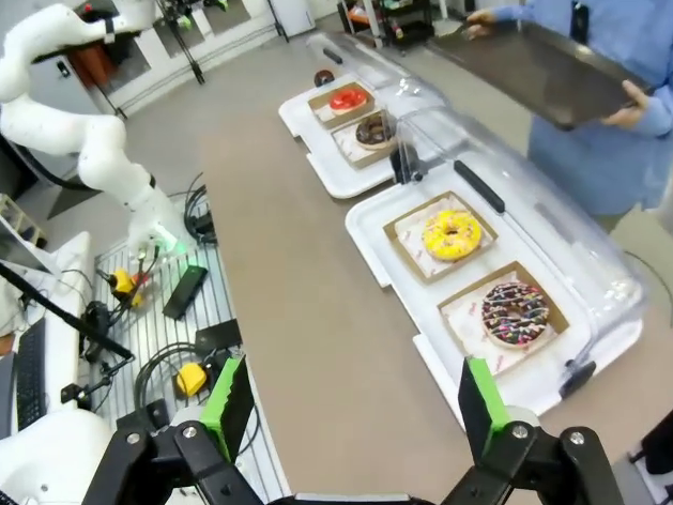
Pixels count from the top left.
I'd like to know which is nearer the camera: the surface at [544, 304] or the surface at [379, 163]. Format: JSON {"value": "surface at [544, 304]"}
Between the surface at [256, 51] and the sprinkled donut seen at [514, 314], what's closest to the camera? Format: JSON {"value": "sprinkled donut seen at [514, 314]"}
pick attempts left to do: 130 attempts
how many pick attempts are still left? 130 attempts
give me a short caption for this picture robot gripper facing a table of donuts
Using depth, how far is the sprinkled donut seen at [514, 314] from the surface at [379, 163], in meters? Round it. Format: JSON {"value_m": 0.43}
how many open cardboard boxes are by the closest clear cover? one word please two
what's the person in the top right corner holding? they're holding a large dark tray.
